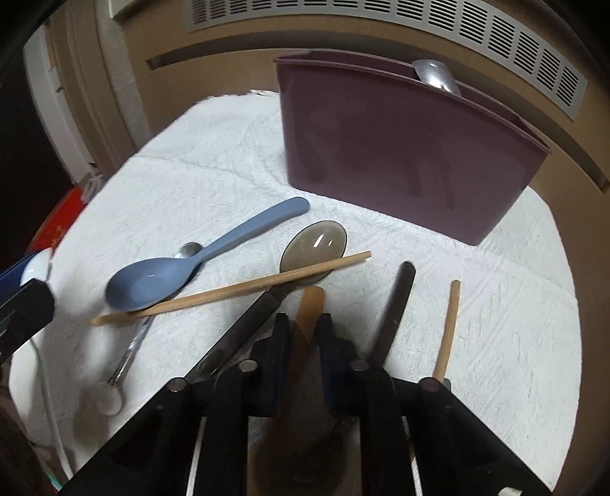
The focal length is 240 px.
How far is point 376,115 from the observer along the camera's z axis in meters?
0.111

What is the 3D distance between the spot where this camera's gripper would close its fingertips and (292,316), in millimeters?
9

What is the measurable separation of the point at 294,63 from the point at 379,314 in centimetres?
15.6

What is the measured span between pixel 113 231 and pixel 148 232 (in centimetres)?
5.1

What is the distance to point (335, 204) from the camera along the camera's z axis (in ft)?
0.580

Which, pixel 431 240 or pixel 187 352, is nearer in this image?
pixel 187 352

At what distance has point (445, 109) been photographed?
0.089 metres

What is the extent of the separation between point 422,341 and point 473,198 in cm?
10.0

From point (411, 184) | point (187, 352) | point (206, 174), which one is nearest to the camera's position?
point (187, 352)

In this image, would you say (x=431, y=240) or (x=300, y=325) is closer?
(x=300, y=325)

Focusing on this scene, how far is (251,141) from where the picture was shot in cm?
22.8

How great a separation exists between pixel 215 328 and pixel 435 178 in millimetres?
164

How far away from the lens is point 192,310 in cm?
13.3

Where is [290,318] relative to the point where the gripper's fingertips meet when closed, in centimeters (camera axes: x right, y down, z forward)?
(-0.9, -0.3, 0.3)

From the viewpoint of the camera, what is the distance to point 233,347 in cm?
11.9

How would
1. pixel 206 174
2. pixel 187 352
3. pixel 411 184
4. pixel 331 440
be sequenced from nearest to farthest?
pixel 331 440 → pixel 187 352 → pixel 411 184 → pixel 206 174

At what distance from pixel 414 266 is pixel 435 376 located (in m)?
0.075

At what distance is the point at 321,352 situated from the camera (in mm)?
93

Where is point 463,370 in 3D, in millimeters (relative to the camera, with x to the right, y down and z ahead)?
(99, 69, 109)

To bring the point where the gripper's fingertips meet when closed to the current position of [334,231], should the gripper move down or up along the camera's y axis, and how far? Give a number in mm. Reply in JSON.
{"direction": "up", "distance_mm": 55}

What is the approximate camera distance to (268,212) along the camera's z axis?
16.1cm

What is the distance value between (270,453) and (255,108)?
14.29 inches

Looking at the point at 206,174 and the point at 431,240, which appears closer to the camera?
the point at 431,240

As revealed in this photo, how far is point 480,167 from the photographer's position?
105mm

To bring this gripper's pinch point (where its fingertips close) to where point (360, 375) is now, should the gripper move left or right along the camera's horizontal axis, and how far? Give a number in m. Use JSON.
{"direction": "right", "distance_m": 0.019}

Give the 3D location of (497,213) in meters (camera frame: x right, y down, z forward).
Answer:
(0.138, -0.033, 0.123)

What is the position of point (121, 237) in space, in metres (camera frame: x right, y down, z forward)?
(-0.162, -0.020, 0.163)
